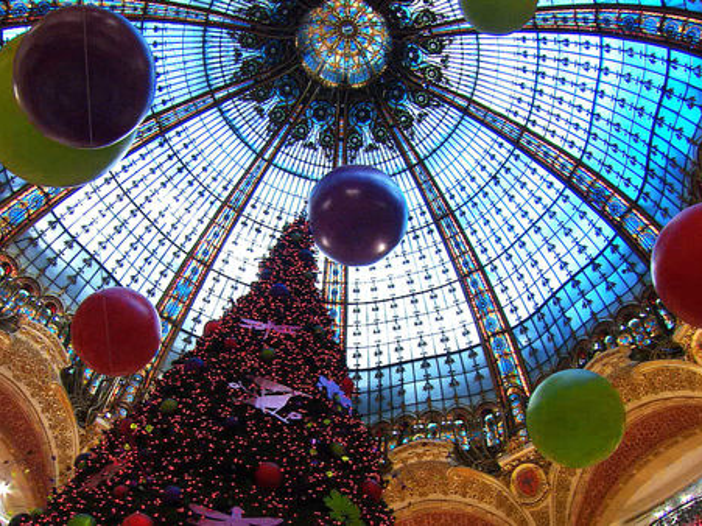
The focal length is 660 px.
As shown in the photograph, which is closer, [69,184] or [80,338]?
[69,184]

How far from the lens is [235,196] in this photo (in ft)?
58.7

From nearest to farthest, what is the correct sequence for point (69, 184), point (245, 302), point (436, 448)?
point (69, 184)
point (245, 302)
point (436, 448)

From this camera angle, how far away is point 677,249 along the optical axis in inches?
265

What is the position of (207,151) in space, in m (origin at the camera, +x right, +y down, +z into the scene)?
(-3.79, -2.95, 17.51)

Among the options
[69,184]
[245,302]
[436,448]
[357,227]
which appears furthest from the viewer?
[436,448]

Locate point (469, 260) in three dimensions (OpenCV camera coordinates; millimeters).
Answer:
(3156, -62, 17777)

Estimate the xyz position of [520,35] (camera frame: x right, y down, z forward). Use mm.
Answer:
(3986, -5360, 15674)

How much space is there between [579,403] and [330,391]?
14.1 ft

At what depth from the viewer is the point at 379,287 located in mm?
18876

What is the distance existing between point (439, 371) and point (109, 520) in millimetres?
11157

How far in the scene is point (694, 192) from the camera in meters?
13.4

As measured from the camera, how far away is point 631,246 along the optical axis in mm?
15154

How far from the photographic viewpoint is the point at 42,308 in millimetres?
14871

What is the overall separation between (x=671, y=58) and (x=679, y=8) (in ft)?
3.72

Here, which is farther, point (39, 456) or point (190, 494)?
point (39, 456)

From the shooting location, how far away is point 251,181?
18.0 m

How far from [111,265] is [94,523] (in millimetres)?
10214

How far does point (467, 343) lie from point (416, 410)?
2.27 meters

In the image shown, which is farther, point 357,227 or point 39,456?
point 39,456

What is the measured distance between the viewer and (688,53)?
505 inches

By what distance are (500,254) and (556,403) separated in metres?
10.1

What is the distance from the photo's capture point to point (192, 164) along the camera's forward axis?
1741 cm
